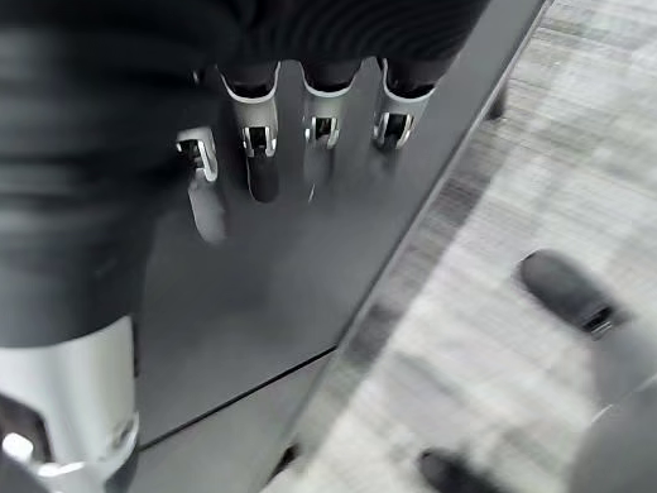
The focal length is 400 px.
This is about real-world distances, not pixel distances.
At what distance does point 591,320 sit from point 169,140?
2.001 ft

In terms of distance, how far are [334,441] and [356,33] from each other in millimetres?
712

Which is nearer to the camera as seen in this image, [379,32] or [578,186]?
[379,32]

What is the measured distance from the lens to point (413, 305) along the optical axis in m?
0.65

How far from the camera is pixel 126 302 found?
0.06 m

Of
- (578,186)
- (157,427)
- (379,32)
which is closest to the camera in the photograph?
(379,32)

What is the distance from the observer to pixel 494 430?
0.58 metres

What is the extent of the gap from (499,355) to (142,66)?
62.9cm

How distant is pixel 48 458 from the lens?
6.3cm

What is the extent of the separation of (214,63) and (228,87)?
82mm

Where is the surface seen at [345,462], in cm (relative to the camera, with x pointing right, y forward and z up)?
(2.9, 66.9, -36.8)

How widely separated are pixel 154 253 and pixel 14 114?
148 mm

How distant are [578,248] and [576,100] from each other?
197mm

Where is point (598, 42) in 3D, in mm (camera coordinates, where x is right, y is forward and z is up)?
(350, 577, 266)

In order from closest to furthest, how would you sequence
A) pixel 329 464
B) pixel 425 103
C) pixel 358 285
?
pixel 425 103 < pixel 358 285 < pixel 329 464

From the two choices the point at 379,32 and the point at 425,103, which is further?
the point at 425,103

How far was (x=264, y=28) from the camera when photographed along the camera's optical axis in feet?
0.23

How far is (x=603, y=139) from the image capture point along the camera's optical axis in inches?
22.24

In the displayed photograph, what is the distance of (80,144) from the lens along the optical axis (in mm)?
47

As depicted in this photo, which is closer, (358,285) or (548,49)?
(358,285)

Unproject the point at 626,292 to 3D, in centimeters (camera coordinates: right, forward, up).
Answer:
(37.0, 53.9, -5.9)

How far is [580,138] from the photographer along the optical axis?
57.6cm

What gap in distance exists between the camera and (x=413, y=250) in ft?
2.15
